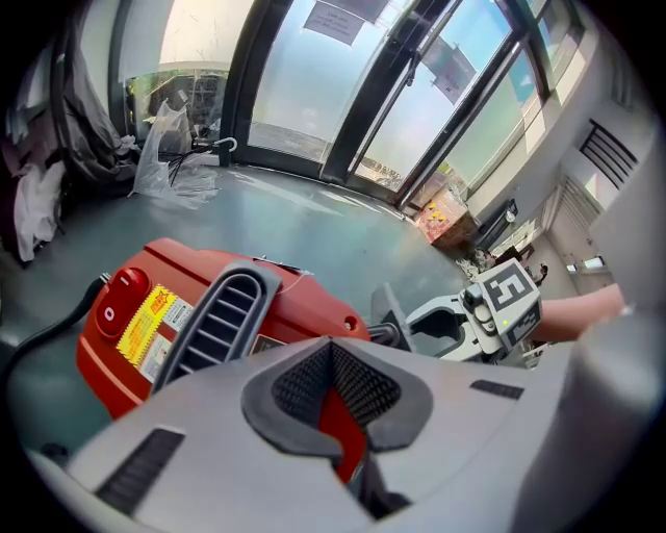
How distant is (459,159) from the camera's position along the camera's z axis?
1.132 metres

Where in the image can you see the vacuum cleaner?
(301,303)

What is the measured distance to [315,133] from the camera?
0.856 m

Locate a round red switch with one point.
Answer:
[119, 303]

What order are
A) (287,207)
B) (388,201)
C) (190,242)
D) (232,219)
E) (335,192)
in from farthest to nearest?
(388,201)
(335,192)
(287,207)
(232,219)
(190,242)

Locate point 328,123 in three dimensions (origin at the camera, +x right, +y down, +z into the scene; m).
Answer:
(-0.025, -0.913, 0.814)

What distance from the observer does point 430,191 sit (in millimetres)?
1306

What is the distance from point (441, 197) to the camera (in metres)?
1.269

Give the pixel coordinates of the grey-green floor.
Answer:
(311, 225)

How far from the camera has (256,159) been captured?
88.5 cm

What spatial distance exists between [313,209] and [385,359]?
84.3 centimetres

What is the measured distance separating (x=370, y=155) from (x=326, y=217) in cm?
67.9

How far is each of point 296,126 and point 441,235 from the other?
146.2 cm

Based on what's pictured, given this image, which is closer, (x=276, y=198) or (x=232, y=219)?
(x=232, y=219)

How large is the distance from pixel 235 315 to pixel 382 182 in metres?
1.435

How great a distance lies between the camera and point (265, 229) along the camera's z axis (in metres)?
0.616

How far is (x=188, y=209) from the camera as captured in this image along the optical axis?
0.517m

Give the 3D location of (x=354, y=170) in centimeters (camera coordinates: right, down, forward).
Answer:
(16.6, -71.1, 107.4)

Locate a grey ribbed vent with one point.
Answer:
[225,318]

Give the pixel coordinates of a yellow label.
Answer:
[147,322]

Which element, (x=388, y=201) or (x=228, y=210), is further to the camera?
(x=388, y=201)

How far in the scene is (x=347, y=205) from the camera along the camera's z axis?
39.70 inches
